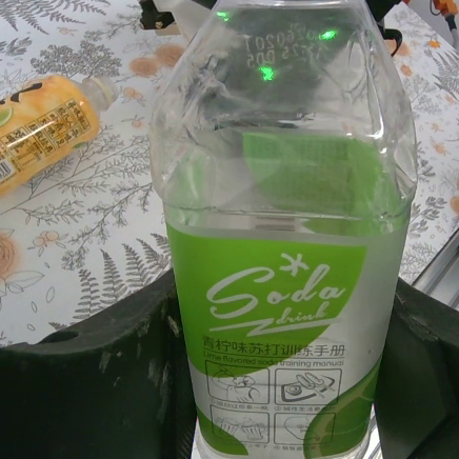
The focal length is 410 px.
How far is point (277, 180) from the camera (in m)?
0.07
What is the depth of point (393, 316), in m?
0.10
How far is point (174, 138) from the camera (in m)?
0.08
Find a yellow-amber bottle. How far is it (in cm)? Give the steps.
Position in the image: (0, 145)
Edge pixels: (2, 100), (39, 170)
Span in the image = √((39 - 2)² + (170 - 100)²) = 79 px
Real span ≈ 5.9 cm
Distance from the camera = focal length · real span / span in the image = 410 · 5.9 / 79 = 30.6 cm
